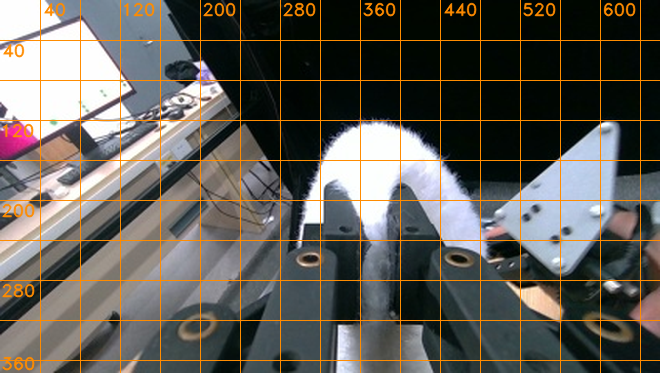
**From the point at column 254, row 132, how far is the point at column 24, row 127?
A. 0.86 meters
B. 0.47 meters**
A.

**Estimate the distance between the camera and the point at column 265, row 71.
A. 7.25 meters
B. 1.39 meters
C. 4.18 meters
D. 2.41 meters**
B.

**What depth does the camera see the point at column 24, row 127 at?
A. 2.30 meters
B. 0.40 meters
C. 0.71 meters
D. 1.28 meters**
D.

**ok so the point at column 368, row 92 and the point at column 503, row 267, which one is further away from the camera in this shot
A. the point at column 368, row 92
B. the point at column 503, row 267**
A.

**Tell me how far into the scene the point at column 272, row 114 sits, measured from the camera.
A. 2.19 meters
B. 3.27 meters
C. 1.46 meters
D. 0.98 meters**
C.

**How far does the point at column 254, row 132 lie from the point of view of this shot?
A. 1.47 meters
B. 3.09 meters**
A.

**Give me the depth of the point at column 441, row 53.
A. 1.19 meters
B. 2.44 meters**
A.

